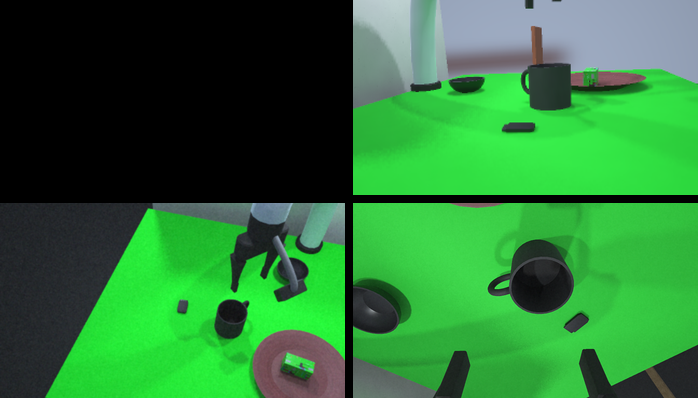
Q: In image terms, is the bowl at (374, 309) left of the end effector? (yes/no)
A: yes
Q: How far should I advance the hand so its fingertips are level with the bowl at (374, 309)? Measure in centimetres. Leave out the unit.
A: 18.7
